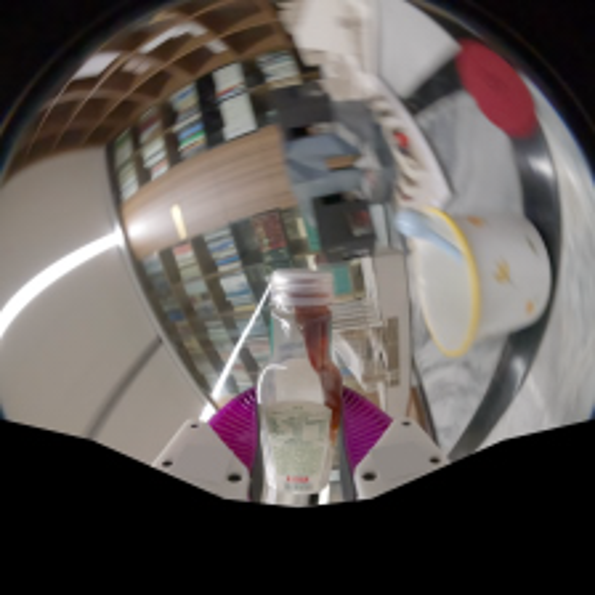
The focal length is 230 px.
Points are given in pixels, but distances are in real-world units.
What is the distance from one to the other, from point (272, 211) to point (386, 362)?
5.504 ft

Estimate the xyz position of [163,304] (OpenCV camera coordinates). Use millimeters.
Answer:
(-1673, 91, 2547)

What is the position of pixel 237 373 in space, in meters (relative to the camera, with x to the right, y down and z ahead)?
(-0.805, 1.022, 2.926)

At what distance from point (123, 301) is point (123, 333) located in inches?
15.25

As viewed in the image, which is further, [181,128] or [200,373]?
[200,373]

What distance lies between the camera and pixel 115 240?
2.123 meters

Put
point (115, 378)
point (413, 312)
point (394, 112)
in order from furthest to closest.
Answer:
point (115, 378) → point (413, 312) → point (394, 112)

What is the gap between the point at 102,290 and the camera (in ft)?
6.290

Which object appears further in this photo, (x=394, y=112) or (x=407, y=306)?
(x=407, y=306)

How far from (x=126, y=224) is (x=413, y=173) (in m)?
2.971

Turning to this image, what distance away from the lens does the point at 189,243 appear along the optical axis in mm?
2142

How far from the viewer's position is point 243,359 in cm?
278.8

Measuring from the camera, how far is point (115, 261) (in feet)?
7.038

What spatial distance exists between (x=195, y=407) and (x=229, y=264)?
7.798 ft

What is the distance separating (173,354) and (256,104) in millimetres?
3242

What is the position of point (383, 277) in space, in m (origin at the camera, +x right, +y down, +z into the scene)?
(0.213, -0.048, 0.548)

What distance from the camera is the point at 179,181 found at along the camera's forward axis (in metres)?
1.841

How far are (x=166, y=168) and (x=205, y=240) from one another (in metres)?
0.909

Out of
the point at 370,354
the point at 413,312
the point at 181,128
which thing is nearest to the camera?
the point at 413,312

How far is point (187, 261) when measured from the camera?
2.240 meters

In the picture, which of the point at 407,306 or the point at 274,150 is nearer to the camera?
the point at 407,306

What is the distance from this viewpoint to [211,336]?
265.6 centimetres

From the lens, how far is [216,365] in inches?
113.85
